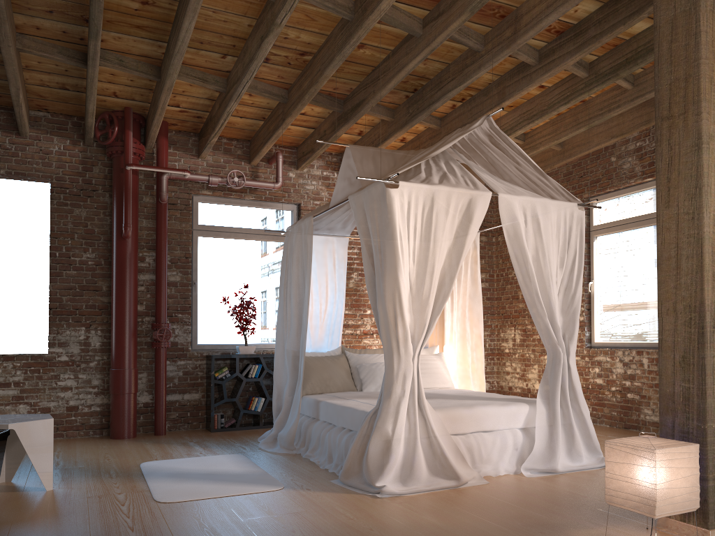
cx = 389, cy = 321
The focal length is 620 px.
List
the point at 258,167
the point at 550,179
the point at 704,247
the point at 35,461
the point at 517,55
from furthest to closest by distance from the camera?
1. the point at 258,167
2. the point at 517,55
3. the point at 550,179
4. the point at 35,461
5. the point at 704,247

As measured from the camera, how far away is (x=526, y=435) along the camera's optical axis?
4.79 m

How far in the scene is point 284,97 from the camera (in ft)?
19.6

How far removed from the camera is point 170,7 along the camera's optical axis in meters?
4.59

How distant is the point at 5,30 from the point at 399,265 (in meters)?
3.26

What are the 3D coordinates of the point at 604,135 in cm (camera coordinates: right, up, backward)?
(245, 211, -701)

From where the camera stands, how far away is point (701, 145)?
307 centimetres

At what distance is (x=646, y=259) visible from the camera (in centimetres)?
665

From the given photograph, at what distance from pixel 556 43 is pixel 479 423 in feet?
10.6

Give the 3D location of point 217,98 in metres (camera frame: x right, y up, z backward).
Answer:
(-1.70, 2.22, -6.11)

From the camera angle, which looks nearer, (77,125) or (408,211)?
(408,211)

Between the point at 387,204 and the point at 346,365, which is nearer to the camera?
the point at 387,204

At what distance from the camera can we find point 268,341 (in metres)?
7.45

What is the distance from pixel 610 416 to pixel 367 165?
406cm

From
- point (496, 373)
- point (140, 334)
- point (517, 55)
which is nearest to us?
point (517, 55)

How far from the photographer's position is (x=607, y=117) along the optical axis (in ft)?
20.5

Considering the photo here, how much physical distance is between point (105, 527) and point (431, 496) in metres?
1.92

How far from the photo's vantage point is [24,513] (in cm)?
364

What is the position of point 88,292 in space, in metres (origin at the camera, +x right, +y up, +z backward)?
(-3.16, 0.30, -6.49)

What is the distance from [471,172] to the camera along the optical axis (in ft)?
19.2

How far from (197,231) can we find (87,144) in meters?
1.42

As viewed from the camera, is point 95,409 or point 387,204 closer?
point 387,204

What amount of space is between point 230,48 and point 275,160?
2074mm
